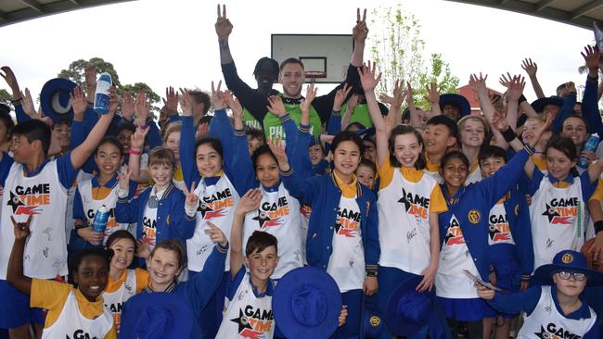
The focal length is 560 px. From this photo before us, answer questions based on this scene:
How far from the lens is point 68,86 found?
5.52 metres

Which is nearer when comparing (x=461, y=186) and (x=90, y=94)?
(x=461, y=186)

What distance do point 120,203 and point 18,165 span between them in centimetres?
84

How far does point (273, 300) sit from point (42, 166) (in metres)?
2.18

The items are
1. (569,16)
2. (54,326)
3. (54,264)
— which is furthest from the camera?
(569,16)

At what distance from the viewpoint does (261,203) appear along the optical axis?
4.15m

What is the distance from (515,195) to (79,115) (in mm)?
3761

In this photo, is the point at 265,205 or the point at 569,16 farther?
the point at 569,16

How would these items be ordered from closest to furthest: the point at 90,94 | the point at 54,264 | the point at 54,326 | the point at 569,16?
the point at 54,326 → the point at 54,264 → the point at 90,94 → the point at 569,16

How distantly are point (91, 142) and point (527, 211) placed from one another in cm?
357

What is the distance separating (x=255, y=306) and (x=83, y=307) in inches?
44.0

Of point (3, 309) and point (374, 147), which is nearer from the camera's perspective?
point (3, 309)

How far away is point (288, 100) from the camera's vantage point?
5.45 meters

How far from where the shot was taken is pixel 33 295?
139 inches

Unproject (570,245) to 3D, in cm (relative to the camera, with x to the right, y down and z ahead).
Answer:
(222, 63, 459)

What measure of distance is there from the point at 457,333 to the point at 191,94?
133 inches

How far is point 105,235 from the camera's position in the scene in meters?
4.57

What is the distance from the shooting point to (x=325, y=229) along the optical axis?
13.1ft

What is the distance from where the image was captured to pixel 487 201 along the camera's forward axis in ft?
13.9

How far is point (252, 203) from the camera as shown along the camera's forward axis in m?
3.77

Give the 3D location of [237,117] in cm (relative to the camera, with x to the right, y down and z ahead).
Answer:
(-49, -40, 427)

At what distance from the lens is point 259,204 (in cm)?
396

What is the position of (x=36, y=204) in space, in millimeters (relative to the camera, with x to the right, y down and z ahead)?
(-2014, 265, 4230)
